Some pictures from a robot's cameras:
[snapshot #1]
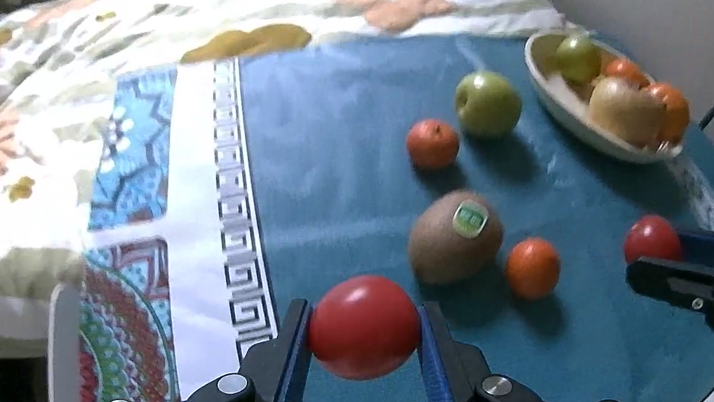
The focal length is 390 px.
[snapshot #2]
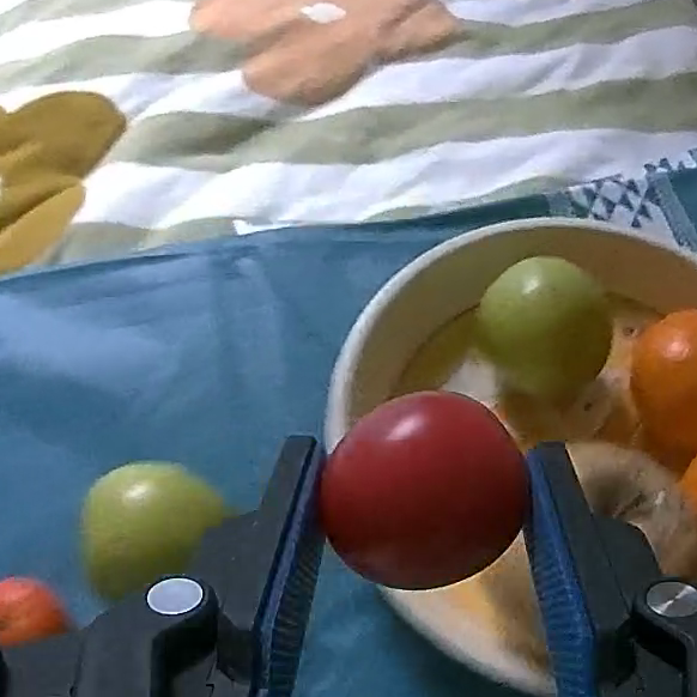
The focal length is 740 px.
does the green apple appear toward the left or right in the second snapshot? right
